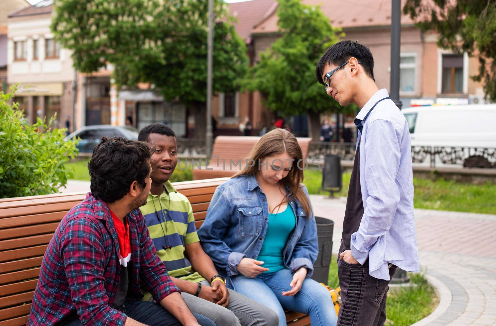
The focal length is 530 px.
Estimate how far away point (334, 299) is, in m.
3.72
